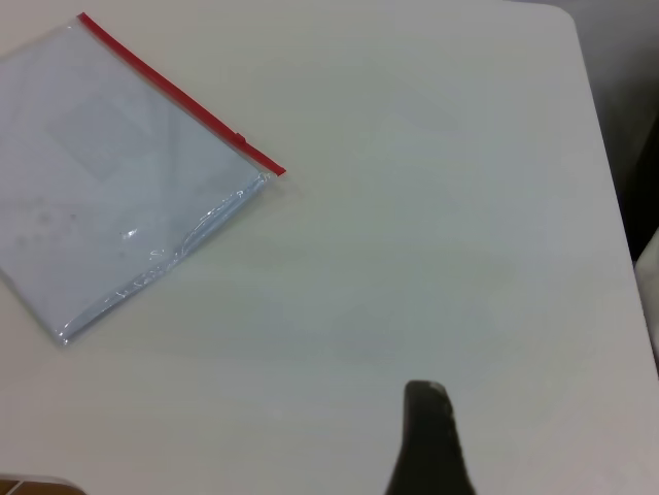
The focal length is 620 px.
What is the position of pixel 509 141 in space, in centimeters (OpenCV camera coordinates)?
(18.1, -10.8, 61.4)

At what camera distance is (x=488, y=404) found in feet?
1.566

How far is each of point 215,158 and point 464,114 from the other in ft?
0.824

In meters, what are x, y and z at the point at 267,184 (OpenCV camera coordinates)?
(-0.052, -0.063, 0.573)

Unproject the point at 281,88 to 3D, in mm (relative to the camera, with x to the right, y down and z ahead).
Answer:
(-43, -167, 635)

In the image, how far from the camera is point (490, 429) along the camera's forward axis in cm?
46.7

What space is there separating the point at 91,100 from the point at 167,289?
225mm

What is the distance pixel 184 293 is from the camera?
1.679 feet

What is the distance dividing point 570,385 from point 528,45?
38.3cm

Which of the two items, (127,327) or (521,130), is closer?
(127,327)

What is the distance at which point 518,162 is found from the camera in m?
0.601

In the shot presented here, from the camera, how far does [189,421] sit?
45.9 cm

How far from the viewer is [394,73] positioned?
2.145 feet

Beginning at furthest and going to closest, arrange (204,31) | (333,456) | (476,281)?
(204,31) > (476,281) > (333,456)

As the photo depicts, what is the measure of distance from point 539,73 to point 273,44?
11.09 inches

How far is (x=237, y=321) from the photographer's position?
0.502 m

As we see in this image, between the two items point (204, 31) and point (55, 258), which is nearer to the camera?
point (55, 258)

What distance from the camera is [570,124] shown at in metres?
0.630

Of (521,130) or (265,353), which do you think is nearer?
(265,353)

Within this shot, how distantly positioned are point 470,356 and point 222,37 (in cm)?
41.8

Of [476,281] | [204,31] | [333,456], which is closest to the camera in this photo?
[333,456]

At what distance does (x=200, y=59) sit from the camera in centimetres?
65.0

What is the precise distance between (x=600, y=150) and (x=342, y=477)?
402mm
